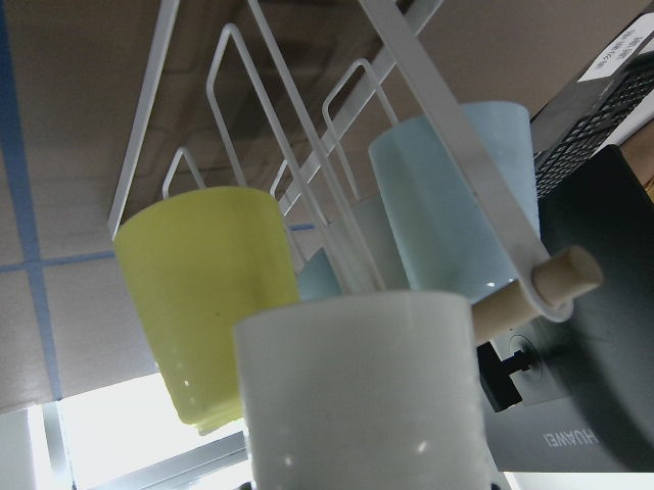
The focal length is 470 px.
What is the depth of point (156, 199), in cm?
32.2
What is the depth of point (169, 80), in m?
0.236
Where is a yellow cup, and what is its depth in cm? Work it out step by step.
Location: (202, 255)
Edges: (144, 330), (295, 278)
Span in the image = √((295 - 144)² + (330 - 278)²) = 160 px
True span ≈ 6.3 cm
Depth = focal length × true span / span in the image = 470 × 6.3 / 160 = 18.5 cm
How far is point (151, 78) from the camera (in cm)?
22.3
